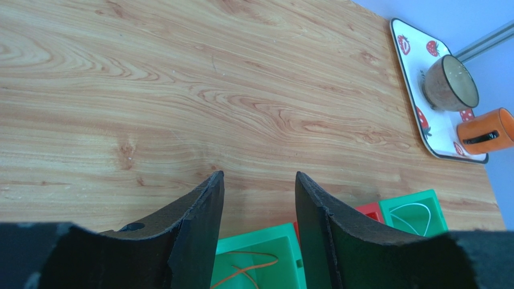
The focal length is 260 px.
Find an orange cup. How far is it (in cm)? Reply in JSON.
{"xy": [486, 133], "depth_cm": 55.2}
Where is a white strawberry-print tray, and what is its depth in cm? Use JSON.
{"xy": [420, 49], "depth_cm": 66.4}
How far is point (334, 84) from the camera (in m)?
0.457
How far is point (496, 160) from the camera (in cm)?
65.4
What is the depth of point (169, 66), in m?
0.316
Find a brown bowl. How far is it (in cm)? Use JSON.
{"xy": [450, 91], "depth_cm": 52.7}
